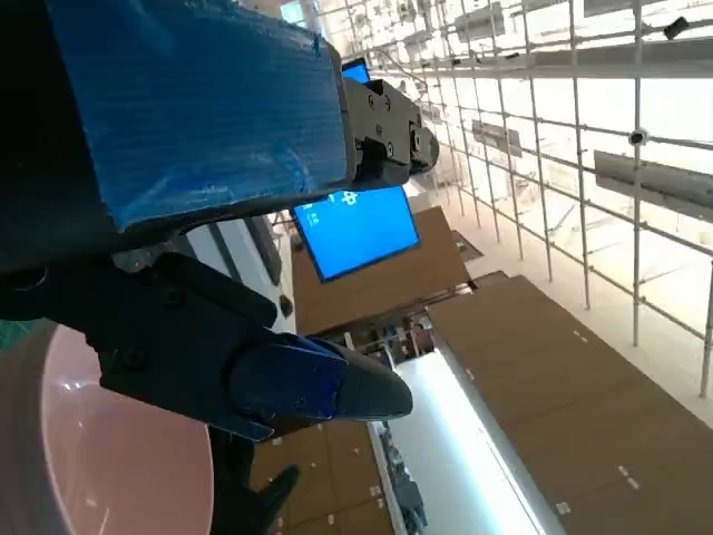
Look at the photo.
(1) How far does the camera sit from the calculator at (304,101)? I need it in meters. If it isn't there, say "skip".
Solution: skip
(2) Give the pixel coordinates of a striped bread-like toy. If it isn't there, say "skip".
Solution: skip
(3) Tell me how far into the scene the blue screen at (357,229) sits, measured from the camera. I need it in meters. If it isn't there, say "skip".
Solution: 1.34
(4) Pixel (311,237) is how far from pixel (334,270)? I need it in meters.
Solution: 0.13
